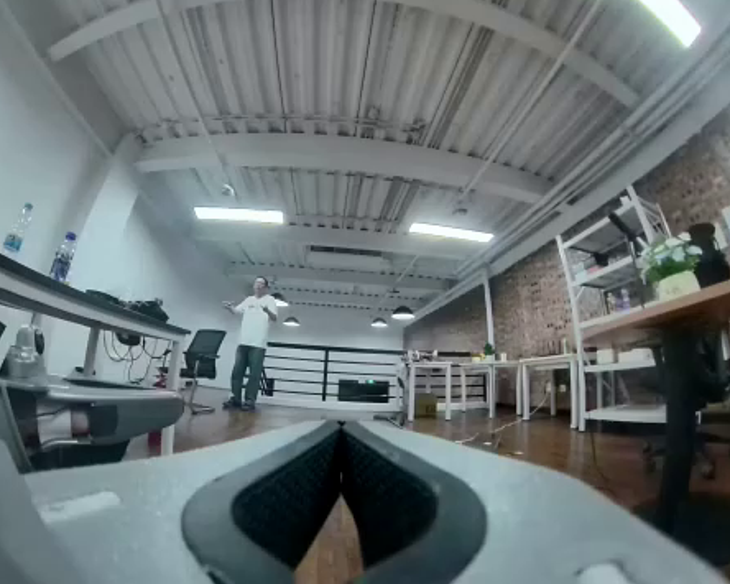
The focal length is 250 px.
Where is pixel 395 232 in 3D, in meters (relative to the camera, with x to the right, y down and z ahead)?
(0.543, -1.045, 4.330)

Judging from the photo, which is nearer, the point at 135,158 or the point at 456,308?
the point at 135,158

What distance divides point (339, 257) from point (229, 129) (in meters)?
2.752

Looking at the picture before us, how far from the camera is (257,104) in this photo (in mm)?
1984

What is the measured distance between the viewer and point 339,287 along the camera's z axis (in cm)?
591.1

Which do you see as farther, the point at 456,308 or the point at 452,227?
the point at 456,308

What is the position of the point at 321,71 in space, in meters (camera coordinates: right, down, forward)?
(-0.344, -1.941, 1.750)

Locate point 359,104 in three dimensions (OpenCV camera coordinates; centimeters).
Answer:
(-2.7, -181.6, 208.7)

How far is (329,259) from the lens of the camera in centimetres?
451.6

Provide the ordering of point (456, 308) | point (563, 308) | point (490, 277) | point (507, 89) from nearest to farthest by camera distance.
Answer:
point (507, 89), point (563, 308), point (490, 277), point (456, 308)

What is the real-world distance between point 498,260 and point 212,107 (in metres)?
4.846

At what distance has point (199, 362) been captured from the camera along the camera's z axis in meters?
2.372

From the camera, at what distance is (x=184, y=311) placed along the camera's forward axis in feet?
12.331

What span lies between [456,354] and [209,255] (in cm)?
518.9

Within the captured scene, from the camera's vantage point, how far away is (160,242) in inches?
121.44

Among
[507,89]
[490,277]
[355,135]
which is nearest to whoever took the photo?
[507,89]

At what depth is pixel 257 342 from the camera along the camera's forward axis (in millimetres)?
2876

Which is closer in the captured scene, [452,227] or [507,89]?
[507,89]

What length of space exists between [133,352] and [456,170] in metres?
4.526

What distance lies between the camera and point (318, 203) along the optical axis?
354.5 centimetres

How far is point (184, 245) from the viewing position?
12.258ft

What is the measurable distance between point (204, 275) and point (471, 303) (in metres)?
5.570

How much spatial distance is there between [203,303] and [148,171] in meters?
2.712
